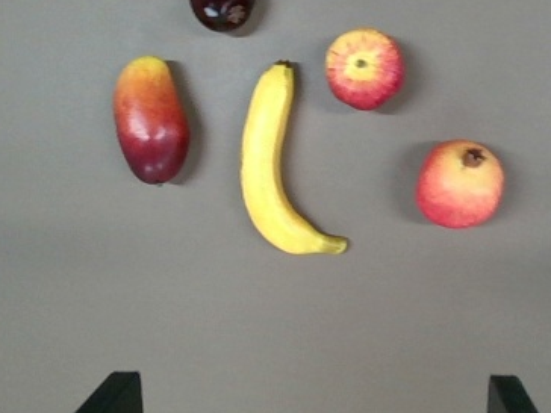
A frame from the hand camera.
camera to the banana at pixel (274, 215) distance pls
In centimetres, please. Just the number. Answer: 55.6
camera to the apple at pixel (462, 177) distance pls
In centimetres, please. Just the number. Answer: 49.2
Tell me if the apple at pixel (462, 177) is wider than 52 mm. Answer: Yes.
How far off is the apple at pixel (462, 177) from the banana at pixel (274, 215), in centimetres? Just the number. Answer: 18.1
